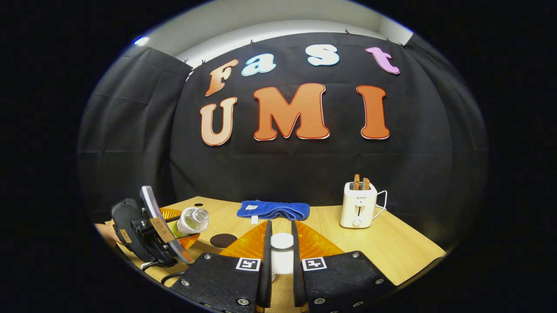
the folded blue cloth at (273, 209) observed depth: 21.2 inches.
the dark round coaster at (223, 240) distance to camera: 13.9 inches.
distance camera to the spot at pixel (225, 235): 15.0 inches.
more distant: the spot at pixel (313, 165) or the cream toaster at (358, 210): The spot at pixel (313, 165).
